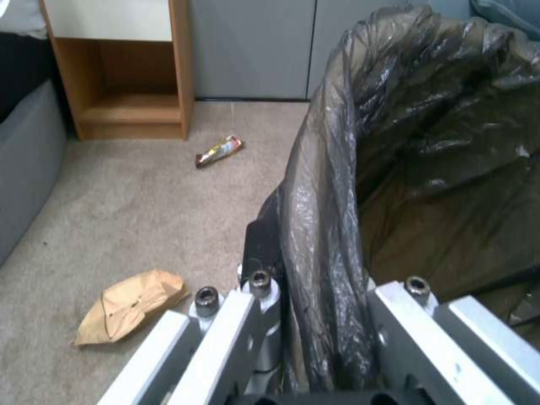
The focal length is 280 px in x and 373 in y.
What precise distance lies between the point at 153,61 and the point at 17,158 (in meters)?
0.612

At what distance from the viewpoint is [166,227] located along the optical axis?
73.0cm

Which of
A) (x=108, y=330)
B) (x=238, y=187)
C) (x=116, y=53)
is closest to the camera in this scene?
(x=108, y=330)

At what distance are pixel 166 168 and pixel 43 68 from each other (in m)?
0.406

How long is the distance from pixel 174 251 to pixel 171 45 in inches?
28.66

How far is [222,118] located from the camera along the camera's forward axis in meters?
1.159

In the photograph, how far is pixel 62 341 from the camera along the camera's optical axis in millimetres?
523

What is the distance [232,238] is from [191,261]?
113mm

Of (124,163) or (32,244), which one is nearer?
(32,244)

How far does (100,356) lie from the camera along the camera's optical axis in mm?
514

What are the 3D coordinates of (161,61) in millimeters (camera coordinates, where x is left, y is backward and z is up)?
(443, -1126, 452)

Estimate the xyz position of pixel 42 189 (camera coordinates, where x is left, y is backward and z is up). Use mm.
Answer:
(607, -731, 37)

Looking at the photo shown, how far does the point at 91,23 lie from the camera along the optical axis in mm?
790

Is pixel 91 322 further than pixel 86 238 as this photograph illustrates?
No

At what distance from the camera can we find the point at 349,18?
1165 mm

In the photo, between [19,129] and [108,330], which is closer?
[108,330]

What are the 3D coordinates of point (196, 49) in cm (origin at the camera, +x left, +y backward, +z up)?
(31.1, -115.9, 50.0)

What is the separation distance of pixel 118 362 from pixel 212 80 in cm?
96.8

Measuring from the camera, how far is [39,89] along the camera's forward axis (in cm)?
77.5

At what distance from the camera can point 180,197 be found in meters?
0.811

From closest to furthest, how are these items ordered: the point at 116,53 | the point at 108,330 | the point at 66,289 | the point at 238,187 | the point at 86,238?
the point at 108,330 → the point at 66,289 → the point at 86,238 → the point at 238,187 → the point at 116,53

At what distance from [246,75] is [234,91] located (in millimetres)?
80

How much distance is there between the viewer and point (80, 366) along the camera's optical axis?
1.641 ft
